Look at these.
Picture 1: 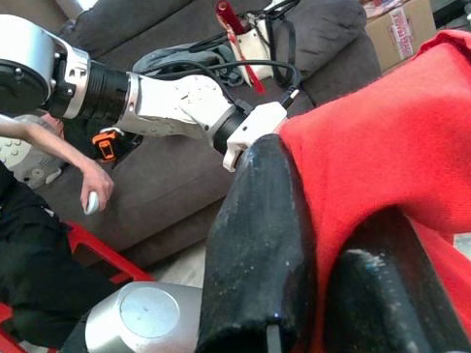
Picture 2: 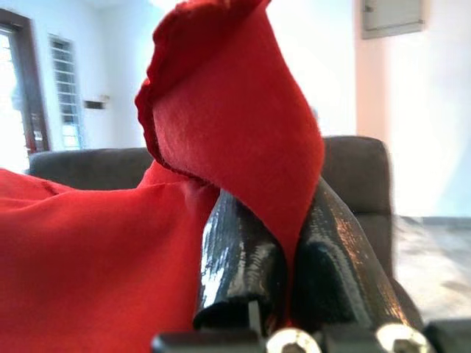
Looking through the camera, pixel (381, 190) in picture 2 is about 0.809 metres away.
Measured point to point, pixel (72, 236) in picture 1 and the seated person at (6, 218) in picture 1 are 0.181 metres apart.
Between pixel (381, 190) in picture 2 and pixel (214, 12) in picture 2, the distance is 0.845 metres.
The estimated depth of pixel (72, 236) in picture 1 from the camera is 1.153 metres.
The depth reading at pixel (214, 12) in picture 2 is 0.075 metres.
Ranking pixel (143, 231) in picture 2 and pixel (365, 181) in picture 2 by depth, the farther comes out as pixel (365, 181) in picture 2.
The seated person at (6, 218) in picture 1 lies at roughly 1.037 metres from the camera.
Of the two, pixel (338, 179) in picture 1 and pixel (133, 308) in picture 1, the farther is pixel (133, 308) in picture 1.
